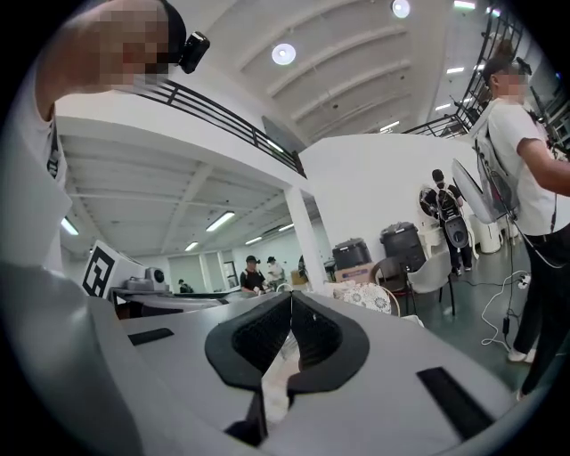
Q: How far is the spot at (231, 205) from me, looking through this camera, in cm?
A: 287.9 cm
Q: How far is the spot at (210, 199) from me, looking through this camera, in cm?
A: 240.0 cm
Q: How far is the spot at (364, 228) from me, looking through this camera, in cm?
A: 251.1 cm
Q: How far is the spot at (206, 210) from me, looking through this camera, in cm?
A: 268.3 cm
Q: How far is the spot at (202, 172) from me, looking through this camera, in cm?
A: 149.8 cm
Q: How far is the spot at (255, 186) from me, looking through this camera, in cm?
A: 251.2 cm
